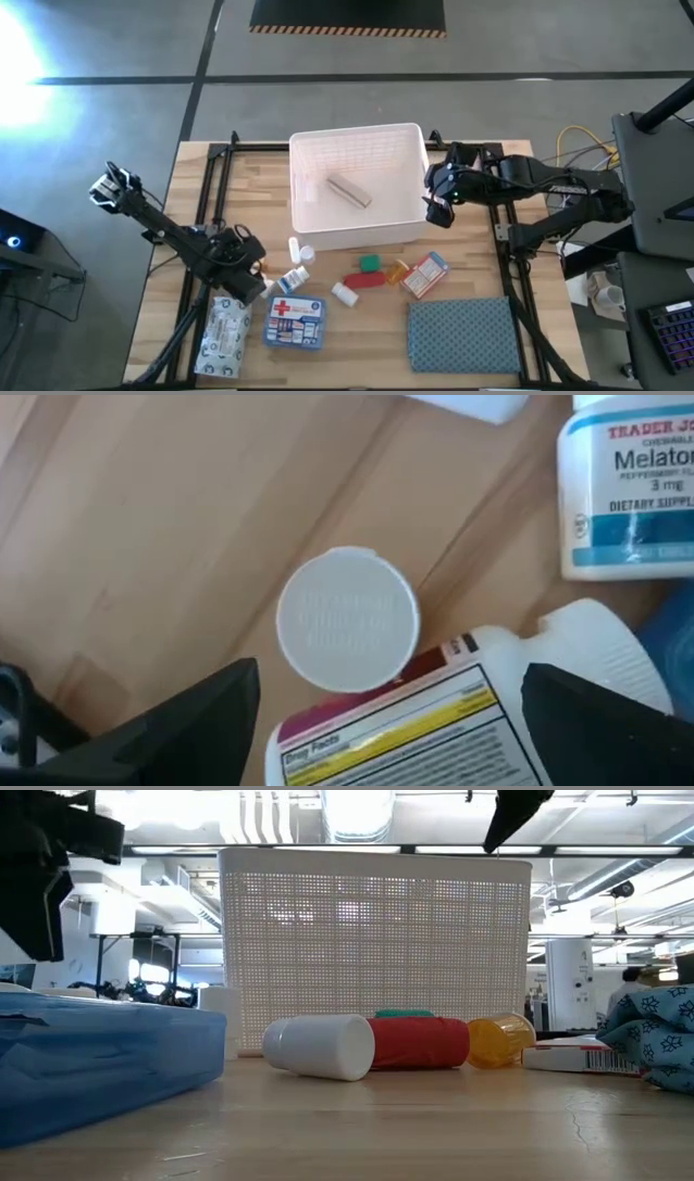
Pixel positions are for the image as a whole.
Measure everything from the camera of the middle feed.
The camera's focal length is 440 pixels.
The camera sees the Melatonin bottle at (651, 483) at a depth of 14.3 centimeters.
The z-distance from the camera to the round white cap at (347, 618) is 13.7 centimeters.
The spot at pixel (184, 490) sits 21.4 centimeters from the camera.
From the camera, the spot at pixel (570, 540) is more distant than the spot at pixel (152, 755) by 9.9 centimeters.
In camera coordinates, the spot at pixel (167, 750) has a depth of 6.4 centimeters.
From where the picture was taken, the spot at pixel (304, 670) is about 13.9 centimeters away.
